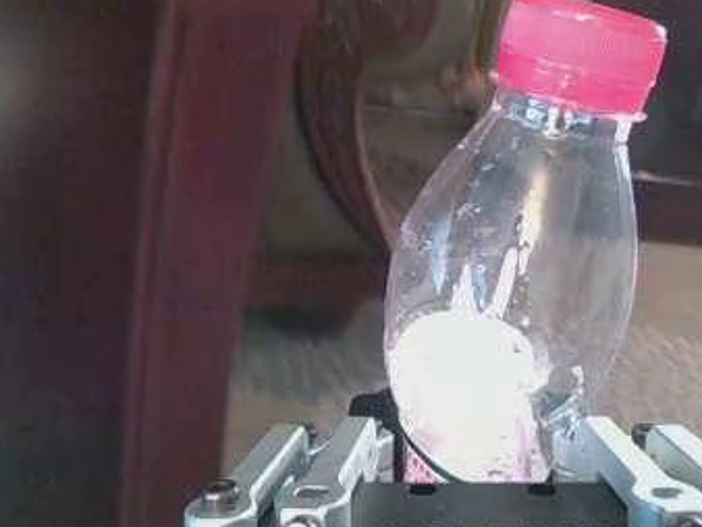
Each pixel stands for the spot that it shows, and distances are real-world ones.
how far is it the point at (671, 204) to the point at (148, 378)
No need to be exact.

About 1.7 metres, straight-line.

The point at (271, 264) is how far from the camera? No need to be exact.

The point at (271, 264) sits about 1.3 metres away.

Which is more close to camera, the point at (148, 378) or the point at (133, 158)?

The point at (133, 158) is closer to the camera.

What is the depth value of the point at (109, 349)? No need to be exact.

Depth: 0.5 metres.

